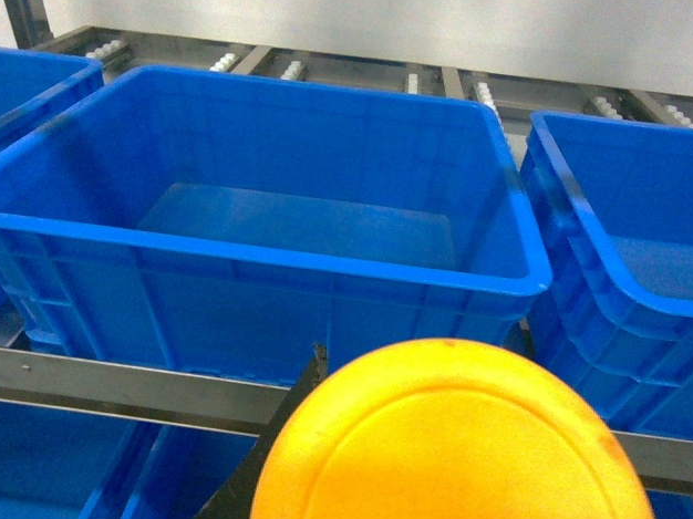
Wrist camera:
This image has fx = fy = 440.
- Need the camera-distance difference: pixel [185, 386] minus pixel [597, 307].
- 0.058 m
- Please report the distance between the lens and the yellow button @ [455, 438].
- 0.080 m
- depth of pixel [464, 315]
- 0.301 m
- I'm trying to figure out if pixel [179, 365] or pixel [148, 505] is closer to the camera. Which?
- Pixel [179, 365]
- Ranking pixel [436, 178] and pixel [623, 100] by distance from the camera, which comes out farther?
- Pixel [623, 100]
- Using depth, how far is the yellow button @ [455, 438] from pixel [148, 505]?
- 0.765 m
